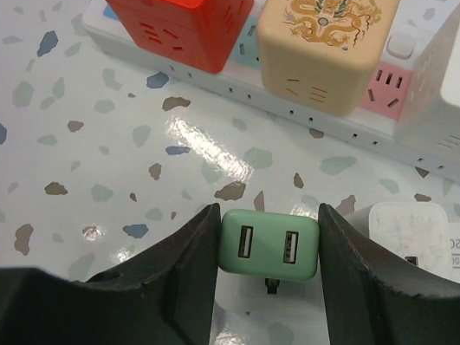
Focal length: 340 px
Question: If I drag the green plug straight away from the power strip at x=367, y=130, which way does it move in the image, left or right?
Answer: left

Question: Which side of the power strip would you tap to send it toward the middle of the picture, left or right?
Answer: right

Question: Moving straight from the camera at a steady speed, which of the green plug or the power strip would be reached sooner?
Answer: the green plug

